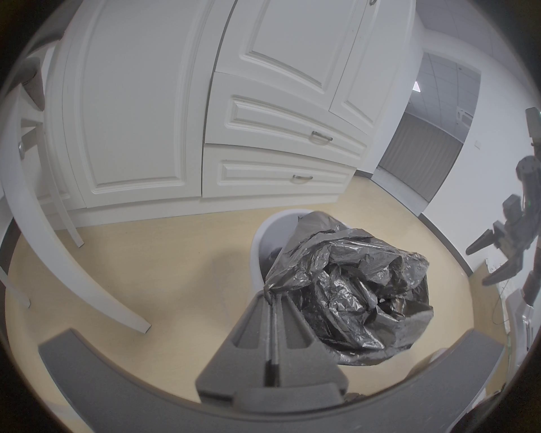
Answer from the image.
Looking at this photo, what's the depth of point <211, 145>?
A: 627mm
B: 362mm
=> B: 362mm
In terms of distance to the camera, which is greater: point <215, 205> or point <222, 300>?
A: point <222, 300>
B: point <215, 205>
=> B: point <215, 205>
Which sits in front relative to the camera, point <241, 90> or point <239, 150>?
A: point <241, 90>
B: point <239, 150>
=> A: point <241, 90>
